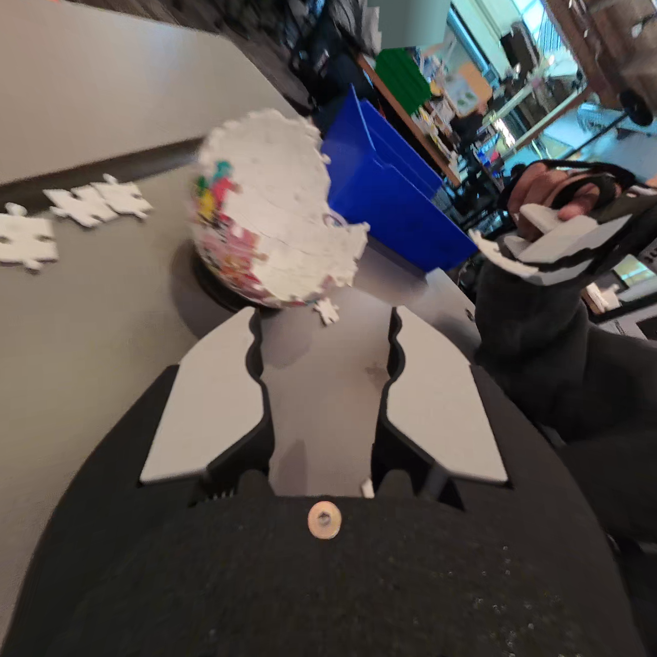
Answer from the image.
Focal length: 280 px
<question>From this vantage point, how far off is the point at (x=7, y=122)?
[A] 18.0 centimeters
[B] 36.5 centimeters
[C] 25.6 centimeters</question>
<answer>A</answer>
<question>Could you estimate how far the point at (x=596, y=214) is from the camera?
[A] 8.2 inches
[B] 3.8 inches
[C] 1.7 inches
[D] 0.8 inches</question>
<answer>A</answer>
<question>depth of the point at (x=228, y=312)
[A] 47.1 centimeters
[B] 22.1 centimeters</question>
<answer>B</answer>
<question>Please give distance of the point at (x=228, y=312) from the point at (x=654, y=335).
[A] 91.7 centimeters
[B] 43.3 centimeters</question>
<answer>A</answer>
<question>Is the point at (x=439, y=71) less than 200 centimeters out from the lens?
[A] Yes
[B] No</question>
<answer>B</answer>
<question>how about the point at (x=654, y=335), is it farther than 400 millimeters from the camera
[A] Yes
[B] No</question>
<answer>A</answer>
